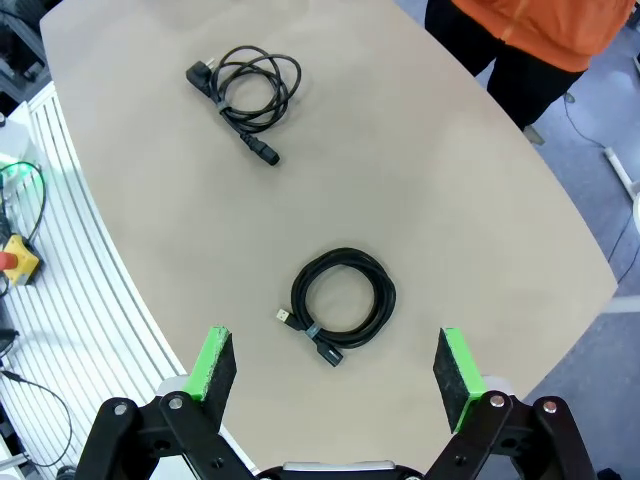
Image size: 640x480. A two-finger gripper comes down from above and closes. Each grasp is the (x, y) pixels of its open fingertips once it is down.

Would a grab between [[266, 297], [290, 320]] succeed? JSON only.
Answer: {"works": false, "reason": "finger_hits_object"}

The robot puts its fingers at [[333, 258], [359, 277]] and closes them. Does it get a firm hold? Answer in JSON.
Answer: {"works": false, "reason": "too_narrow"}

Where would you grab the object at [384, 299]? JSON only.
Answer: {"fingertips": [[296, 263], [321, 285]]}

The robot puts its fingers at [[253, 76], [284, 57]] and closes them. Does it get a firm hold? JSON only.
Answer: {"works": true}

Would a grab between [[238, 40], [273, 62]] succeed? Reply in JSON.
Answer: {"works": false, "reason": "finger_hits_object"}

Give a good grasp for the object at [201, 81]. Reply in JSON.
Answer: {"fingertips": [[220, 137], [252, 102]]}

